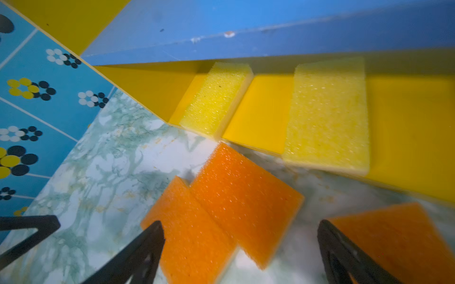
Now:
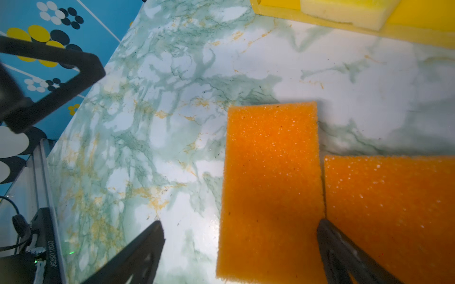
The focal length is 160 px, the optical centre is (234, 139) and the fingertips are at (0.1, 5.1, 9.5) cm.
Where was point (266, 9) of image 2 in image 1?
[172, 124]
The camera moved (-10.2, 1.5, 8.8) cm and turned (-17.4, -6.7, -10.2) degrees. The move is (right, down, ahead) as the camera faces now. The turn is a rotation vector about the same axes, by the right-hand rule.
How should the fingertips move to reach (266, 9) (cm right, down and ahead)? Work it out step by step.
Match in image 1: (172, 124)
Lens distortion: small
Corrected for the turn = (172, 124) rotated by (17.4, 6.7, 10.2) degrees = (197, 64)
Disparity in x = 197 - 266 = -69 px
Pixels from centre = 197 - 234 = -37 px
Depth = (focal length * move right - pixels from centre * move ahead) / disparity = (160 * (-10.2) - (-37) * 8.8) / (-69) = (-1632 - (-325.6)) / (-69) = -1306.4 / (-69) = 18.9 cm
Right of the camera: about 3.8 cm
Down from the camera: about -14.4 cm
Offset = (right, down, depth) - fingertips = (3.8, -14.4, 18.9) - (0.1, 5.1, 9.5) = (3.7, -19.5, 9.4) cm
If I closed now, would that point be between the fingertips? no
